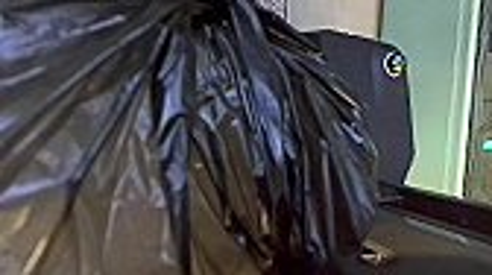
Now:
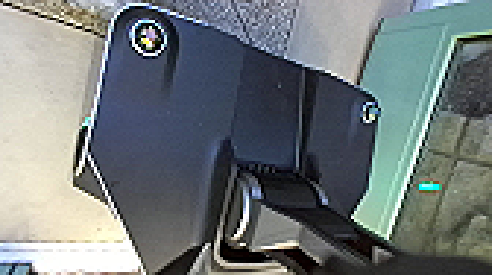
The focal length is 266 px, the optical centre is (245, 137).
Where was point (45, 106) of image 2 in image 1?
hidden
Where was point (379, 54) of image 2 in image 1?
[395, 5]
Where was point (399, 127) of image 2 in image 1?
[439, 80]
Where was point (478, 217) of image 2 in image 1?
out of view
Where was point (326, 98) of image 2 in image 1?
[335, 57]
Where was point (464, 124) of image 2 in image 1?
out of view
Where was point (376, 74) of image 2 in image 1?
[397, 31]
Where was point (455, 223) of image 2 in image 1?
out of view
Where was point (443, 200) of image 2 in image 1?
out of view
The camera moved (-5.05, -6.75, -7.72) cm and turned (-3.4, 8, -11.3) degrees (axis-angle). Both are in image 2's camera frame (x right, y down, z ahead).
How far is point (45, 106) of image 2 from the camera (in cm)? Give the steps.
Match in image 1: hidden, so can't triangulate
Depth by eye ≈ 60.2 cm
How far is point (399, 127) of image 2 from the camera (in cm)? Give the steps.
Match in image 1: (439, 80)
Lens distortion: small
With the camera's turn undone = (439, 80) rotated by (3.4, -8, 11.3) degrees = (397, 102)
Shift in y = 102 − 127 = -25 px
Pixels from centre = 102 − 137 = -35 px
Depth = (focal length × move down − pixels from centre × move ahead) / shift = (266 × (-6.75) − (-35) × (-7.72)) / (-25) = (-1795.5 − 270.2) / (-25) = -2065.7 / (-25) = 82.6 cm
